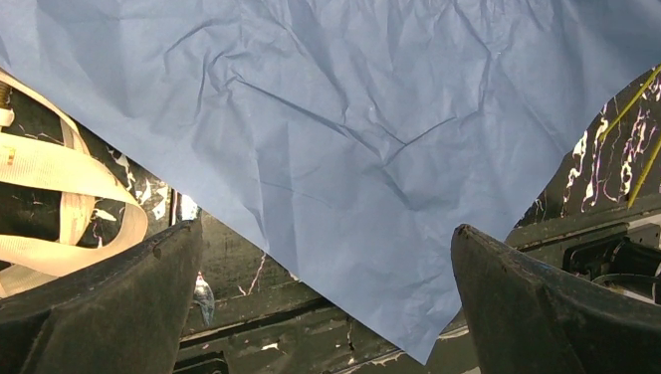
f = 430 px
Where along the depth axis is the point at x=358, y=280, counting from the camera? That's 367 mm.
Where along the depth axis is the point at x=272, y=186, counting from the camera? That's 315 mm.
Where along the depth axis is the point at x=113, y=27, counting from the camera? That's 250 mm.
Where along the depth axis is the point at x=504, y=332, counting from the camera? That's 105 mm.
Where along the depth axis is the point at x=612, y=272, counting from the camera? That's 538 mm.
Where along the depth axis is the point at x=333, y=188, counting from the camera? That's 338 mm.
